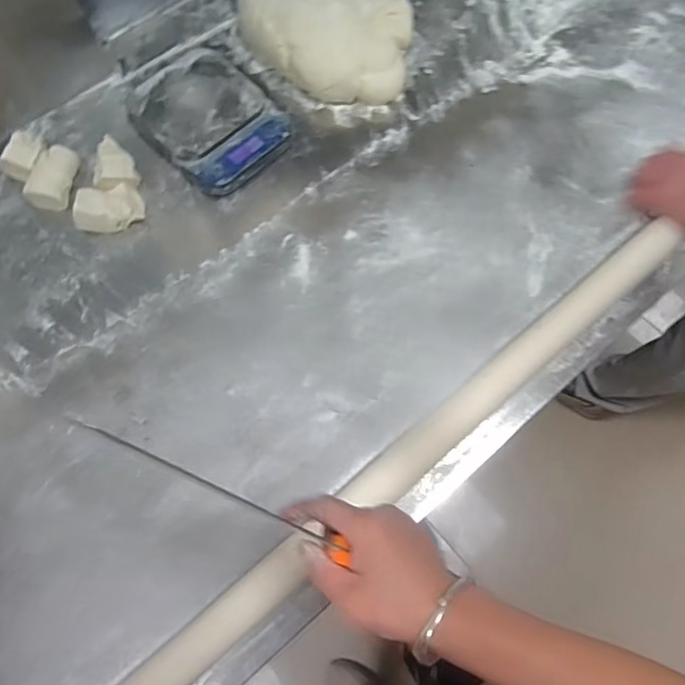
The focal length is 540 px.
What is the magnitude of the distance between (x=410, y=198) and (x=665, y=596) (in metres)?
1.272

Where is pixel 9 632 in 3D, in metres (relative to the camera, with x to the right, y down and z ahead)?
(-0.333, 0.292, 0.571)

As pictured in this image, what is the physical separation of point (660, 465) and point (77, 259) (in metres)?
1.400

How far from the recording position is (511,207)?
2.343 ft

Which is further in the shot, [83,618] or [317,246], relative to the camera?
[317,246]

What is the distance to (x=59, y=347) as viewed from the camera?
26.84 inches

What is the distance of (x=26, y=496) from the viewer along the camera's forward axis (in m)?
0.614

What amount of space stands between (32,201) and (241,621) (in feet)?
1.908

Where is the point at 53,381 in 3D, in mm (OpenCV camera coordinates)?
(-337, 46, 664)

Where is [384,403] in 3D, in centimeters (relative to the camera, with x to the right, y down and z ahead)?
(5.1, 7.2, 63.6)

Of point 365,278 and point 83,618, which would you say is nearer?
point 83,618

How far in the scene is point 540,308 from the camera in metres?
0.659

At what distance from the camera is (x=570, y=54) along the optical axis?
814mm

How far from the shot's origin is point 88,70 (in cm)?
82.0

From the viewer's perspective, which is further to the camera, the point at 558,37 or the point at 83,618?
the point at 558,37

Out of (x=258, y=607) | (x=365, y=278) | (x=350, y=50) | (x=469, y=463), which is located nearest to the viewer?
(x=258, y=607)

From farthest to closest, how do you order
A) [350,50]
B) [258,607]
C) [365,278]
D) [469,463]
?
[350,50], [365,278], [469,463], [258,607]

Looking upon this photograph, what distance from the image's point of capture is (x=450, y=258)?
0.692m

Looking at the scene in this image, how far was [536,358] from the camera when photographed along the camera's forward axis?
2.035ft

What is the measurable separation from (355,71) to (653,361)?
77.6 centimetres

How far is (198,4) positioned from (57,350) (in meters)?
0.576

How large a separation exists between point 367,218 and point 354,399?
24.5 centimetres

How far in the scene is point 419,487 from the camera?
599 millimetres
